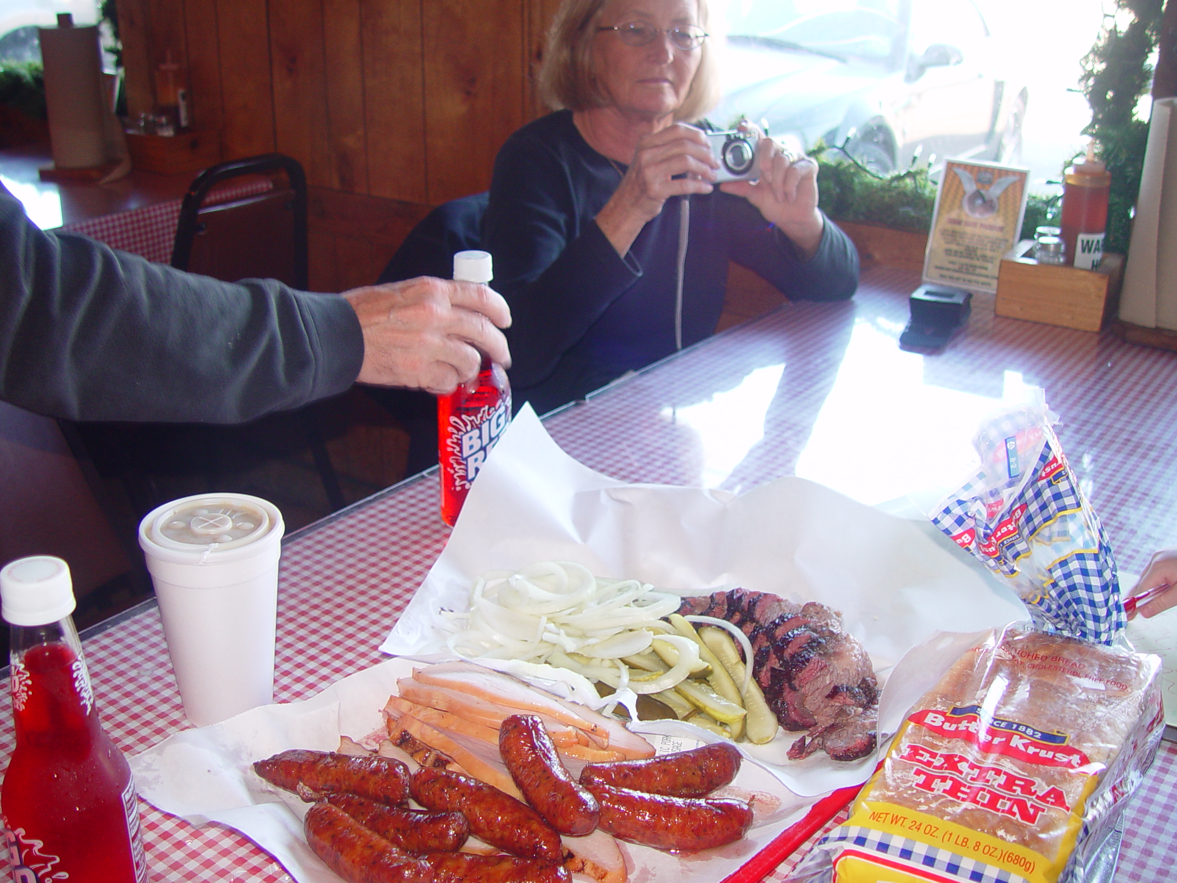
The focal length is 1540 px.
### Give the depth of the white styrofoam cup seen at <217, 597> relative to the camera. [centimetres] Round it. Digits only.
107

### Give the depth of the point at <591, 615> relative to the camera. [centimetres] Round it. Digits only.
120

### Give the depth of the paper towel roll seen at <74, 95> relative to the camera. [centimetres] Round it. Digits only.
275

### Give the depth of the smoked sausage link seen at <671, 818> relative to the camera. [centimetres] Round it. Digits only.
101

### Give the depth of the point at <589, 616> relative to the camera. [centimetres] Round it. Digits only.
119

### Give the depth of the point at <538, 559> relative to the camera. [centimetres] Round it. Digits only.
129

